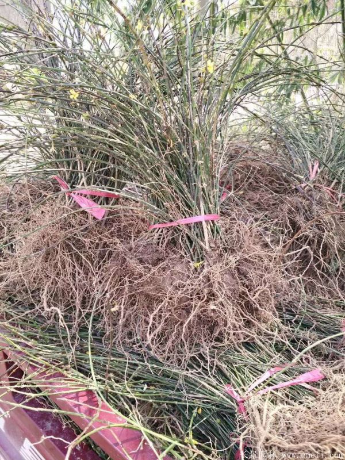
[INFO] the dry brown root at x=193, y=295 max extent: 0.35 m
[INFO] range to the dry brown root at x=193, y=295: 0.94 m
